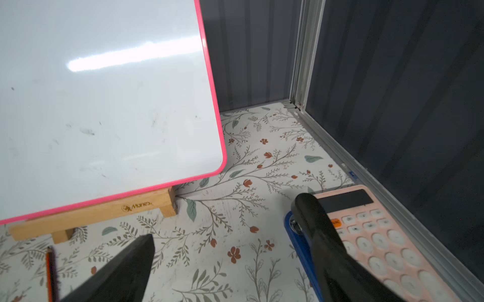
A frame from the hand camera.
Q1. Relative to the gripper, how far over to the left or right is the pink calculator at x=379, y=235?
(A) left 6.5 inches
(B) right 6.5 inches
A1. B

Q2. Along the approach direction, how far must the gripper still advance to reach the pink calculator at x=379, y=235?
(A) 1.4 inches
(B) 0.7 inches
(C) 2.8 inches
(D) 5.5 inches
A2. C

